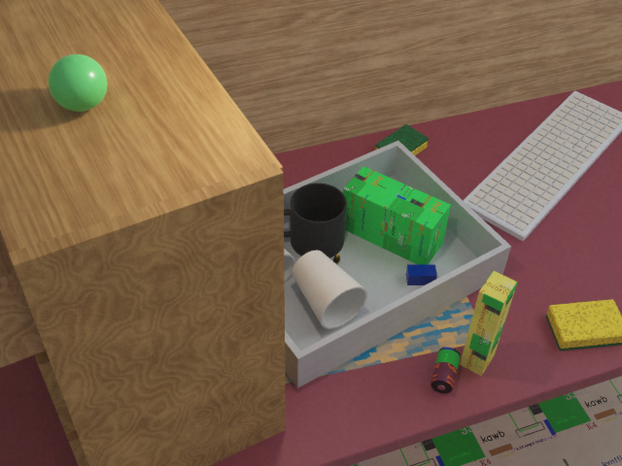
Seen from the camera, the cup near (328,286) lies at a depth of 122 cm.
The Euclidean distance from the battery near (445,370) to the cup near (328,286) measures 21 cm.
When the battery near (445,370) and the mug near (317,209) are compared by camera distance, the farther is the mug.
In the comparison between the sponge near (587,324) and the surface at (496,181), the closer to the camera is the sponge near (587,324).
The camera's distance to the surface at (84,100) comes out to 82 cm.
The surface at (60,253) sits 73 cm from the camera.
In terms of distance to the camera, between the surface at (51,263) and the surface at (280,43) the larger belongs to the surface at (280,43).
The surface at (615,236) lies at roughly 142 cm from the camera.
